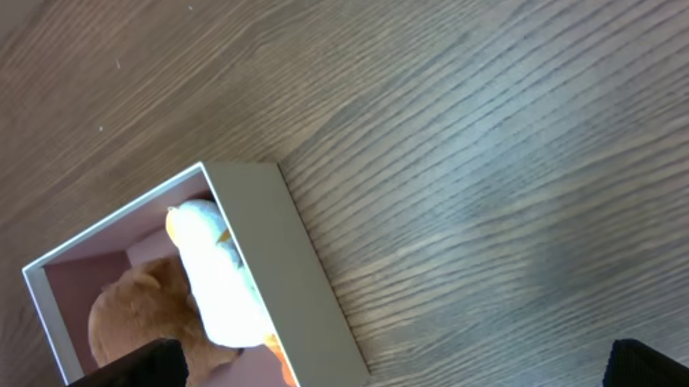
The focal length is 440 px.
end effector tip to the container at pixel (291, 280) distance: 0.234 m.
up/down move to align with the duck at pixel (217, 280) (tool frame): Down by 0.112 m.
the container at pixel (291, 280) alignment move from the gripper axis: Left by 0.071 m, down by 0.111 m.
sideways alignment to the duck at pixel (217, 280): Left by 0.125 m.
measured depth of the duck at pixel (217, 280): 0.318 m.
